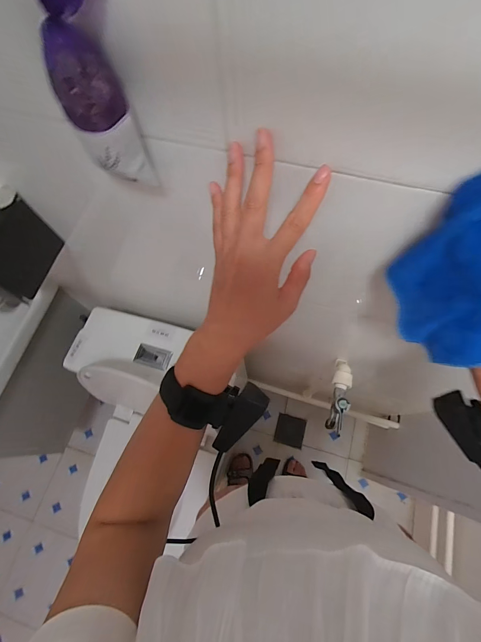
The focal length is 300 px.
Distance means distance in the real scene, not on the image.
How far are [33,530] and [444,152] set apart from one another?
182.1cm

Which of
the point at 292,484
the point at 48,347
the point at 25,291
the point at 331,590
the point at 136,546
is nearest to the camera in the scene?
the point at 331,590

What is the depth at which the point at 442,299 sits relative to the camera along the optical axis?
25.9 cm

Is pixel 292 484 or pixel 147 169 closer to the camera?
pixel 147 169

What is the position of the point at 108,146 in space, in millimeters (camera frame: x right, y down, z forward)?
(-103, -136, 237)

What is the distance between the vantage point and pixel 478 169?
21.2 cm

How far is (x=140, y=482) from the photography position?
0.280 metres

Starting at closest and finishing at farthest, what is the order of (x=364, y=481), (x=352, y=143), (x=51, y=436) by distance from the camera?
(x=352, y=143)
(x=51, y=436)
(x=364, y=481)

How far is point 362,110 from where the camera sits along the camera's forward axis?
0.725 feet

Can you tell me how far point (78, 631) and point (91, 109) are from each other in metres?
0.345

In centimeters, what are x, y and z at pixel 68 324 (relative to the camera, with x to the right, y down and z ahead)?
(-52.9, 1.0, 93.6)

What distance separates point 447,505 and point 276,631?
76.3 centimetres

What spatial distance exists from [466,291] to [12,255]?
613 millimetres

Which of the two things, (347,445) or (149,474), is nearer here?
(149,474)

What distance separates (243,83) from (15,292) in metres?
0.507

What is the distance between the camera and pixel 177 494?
31.3 cm

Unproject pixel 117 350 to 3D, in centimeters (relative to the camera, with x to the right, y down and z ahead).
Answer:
(-29.3, 7.1, 72.6)

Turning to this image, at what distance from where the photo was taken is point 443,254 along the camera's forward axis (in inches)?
9.83

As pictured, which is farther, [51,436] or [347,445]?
[347,445]

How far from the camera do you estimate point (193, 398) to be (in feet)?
0.896

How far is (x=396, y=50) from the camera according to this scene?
19.3 centimetres

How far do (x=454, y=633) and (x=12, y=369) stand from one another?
91.3cm

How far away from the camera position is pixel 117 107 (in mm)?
217
